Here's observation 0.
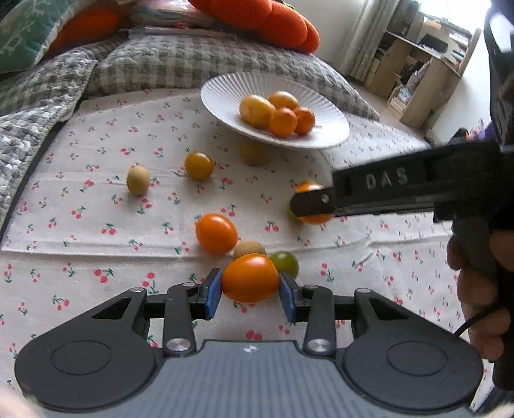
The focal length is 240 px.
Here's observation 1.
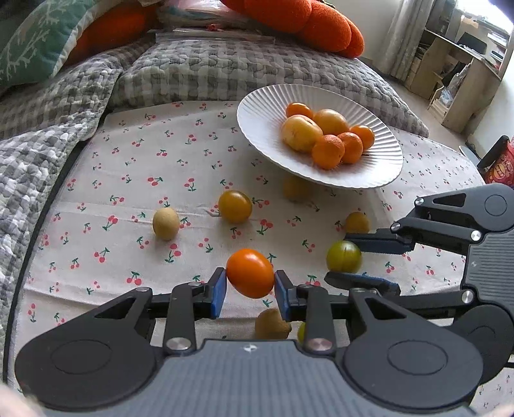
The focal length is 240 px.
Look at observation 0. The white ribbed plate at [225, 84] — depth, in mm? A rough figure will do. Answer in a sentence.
Measured from the camera, the white ribbed plate at [225, 84] is 320 millimeters away.
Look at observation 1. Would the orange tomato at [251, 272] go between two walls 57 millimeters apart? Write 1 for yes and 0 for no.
1
